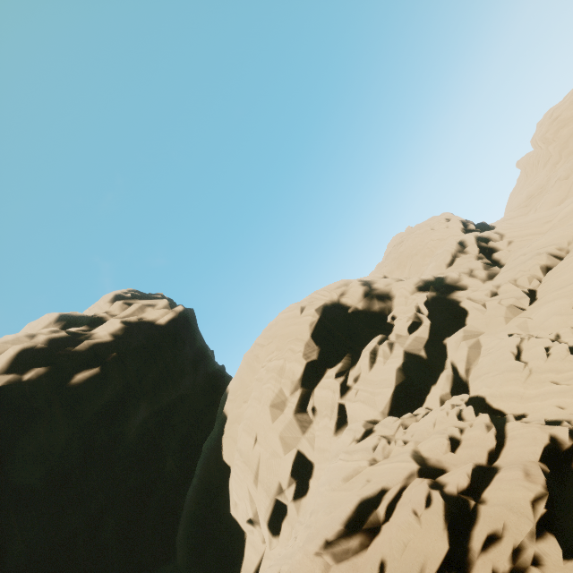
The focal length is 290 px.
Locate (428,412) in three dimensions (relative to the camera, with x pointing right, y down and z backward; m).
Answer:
(6.07, 5.38, -12.26)

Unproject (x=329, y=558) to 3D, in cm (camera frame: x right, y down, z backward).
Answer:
(107, 667, -704)

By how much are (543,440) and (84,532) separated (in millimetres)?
22710

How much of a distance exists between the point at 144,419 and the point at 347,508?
21962 mm

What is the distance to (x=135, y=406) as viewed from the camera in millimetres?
23234

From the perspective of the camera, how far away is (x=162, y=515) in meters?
18.7

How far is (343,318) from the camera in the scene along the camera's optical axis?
1958 cm

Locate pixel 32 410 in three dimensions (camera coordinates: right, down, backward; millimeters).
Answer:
(-16708, 8163, -18859)

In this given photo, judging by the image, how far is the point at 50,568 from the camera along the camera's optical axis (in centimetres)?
1458

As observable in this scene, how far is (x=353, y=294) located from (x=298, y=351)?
764cm

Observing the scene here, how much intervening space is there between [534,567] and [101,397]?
25571 mm

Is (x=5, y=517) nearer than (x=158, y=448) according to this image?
Yes

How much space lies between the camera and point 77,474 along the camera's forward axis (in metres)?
18.5

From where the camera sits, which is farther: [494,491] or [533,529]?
[494,491]

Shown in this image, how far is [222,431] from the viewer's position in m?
19.9

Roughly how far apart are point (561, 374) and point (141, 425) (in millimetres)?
26703

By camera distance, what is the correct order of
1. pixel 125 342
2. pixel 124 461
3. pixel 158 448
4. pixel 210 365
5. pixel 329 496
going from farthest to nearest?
1. pixel 210 365
2. pixel 125 342
3. pixel 158 448
4. pixel 124 461
5. pixel 329 496

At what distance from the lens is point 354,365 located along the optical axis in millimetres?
15953

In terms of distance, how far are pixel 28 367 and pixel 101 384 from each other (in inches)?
229

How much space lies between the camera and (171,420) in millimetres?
24938

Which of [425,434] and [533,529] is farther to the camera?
[425,434]

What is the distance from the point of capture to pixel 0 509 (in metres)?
15.5

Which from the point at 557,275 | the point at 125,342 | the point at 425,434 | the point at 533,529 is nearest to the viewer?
the point at 533,529
